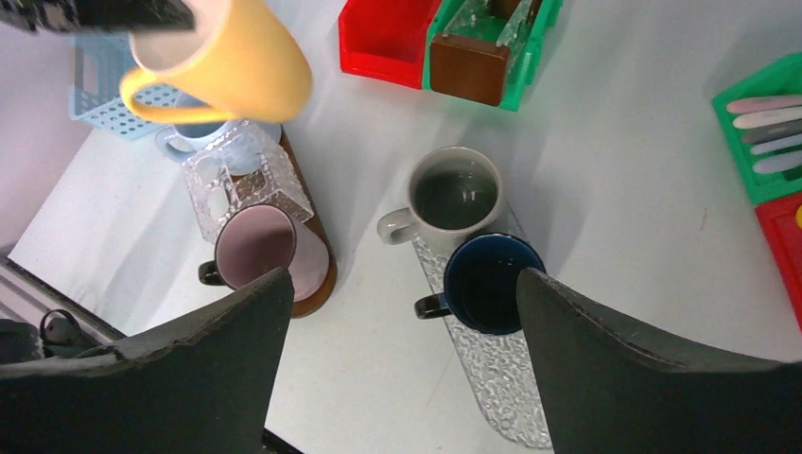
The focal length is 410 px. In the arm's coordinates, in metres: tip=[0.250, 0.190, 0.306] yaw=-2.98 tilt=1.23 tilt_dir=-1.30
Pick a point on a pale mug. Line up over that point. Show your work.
Pale mug: pixel (455, 188)
Where the gripper would land: (473, 327)
Gap right in the image ≈ -0.021 m
Gap up in the image ≈ 0.162 m
Image right, in the arm's axes = (cos(yaw), sin(yaw)) = (cos(-2.98), sin(-2.98)) = (-0.987, -0.161)
Image up, in the arm's axes = (-sin(yaw), cos(yaw)) = (0.161, -0.987)
Move = gap right × image right + gap up × image up = -0.021 × (-0.987, -0.161) + 0.162 × (0.161, -0.987) = (0.047, -0.157) m
Goal = tip + move = (0.250, 0.190) + (0.047, -0.157) = (0.297, 0.033) m
Distance to move = √(0.047² + (-0.157)²) = 0.164 m
Lined up before the move (within 0.02 m)? 0.164 ≥ 0.02, so no
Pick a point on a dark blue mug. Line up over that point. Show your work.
Dark blue mug: pixel (488, 262)
Where the gripper would land: (473, 327)
Gap right in the image ≈ 0.012 m
Gap up in the image ≈ 0.071 m
Image right, in the arm's axes = (cos(yaw), sin(yaw)) = (cos(-2.98), sin(-2.98)) = (-0.987, -0.161)
Image up, in the arm's axes = (-sin(yaw), cos(yaw)) = (0.161, -0.987)
Move = gap right × image right + gap up × image up = 0.012 × (-0.987, -0.161) + 0.071 × (0.161, -0.987) = (0.000, -0.072) m
Goal = tip + move = (0.250, 0.190) + (0.000, -0.072) = (0.250, 0.118) m
Distance to move = √(0.000² + (-0.072)²) = 0.072 m
Lined up before the move (within 0.02 m)? 0.072 ≥ 0.02, so no
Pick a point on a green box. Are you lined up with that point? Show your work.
Green box: pixel (777, 79)
Where the gripper would land: (473, 327)
Gap right in the image ≈ 0.291 m
Gap up in the image ≈ 0.224 m
Image right, in the arm's axes = (cos(yaw), sin(yaw)) = (cos(-2.98), sin(-2.98)) = (-0.987, -0.161)
Image up, in the arm's axes = (-sin(yaw), cos(yaw)) = (0.161, -0.987)
Move = gap right × image right + gap up × image up = 0.291 × (-0.987, -0.161) + 0.224 × (0.161, -0.987) = (-0.251, -0.268) m
Goal = tip + move = (0.250, 0.190) + (-0.251, -0.268) = (-0.001, -0.078) m
Distance to move = √((-0.251)² + (-0.268)²) = 0.367 m
Lined up (within 0.02 m)? 0.367 ≥ 0.02, so no
